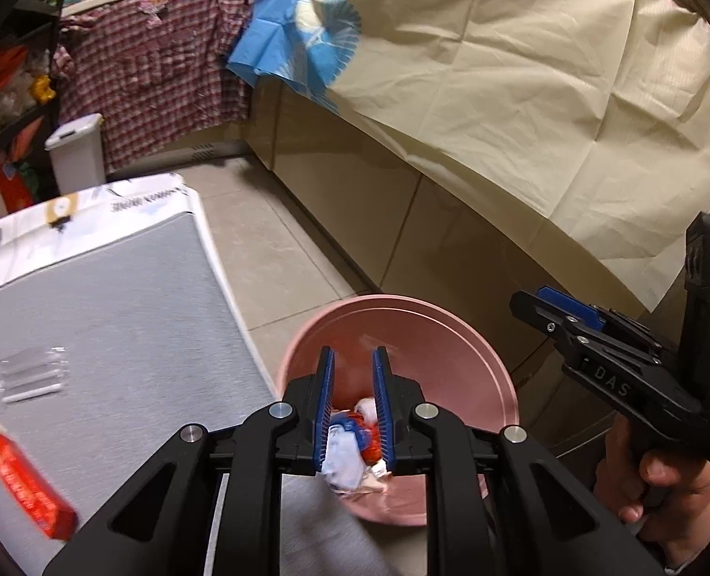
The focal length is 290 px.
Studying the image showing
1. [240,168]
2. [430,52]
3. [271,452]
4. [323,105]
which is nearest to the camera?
[271,452]

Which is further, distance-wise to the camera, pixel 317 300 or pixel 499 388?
pixel 317 300

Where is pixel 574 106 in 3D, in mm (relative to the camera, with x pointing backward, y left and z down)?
(-178, -209, -171)

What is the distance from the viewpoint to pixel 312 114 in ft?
2.04

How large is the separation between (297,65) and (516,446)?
0.72m

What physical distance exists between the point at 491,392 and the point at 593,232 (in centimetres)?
21.1

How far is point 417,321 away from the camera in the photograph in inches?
14.12

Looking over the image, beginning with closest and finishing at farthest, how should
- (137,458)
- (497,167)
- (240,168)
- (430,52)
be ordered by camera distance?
(137,458)
(497,167)
(430,52)
(240,168)

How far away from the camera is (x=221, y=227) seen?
0.81m

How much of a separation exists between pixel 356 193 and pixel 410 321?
12.98 inches

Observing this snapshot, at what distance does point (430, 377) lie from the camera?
1.277 ft

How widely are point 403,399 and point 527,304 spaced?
0.406 ft

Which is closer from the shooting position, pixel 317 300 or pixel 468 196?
pixel 468 196

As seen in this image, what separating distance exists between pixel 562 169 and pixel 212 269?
0.34 meters

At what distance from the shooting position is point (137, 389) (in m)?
0.16

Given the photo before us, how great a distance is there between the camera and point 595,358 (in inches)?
3.70

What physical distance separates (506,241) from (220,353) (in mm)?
342

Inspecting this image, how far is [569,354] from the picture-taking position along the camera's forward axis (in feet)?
0.36

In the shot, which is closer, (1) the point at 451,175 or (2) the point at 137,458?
(2) the point at 137,458

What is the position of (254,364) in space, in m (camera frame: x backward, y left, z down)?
(-0.199, 0.073, 0.056)

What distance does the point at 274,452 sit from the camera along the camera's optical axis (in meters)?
0.06

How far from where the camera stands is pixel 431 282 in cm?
48.1

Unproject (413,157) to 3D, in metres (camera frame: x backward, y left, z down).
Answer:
(-0.350, -0.077, -0.170)
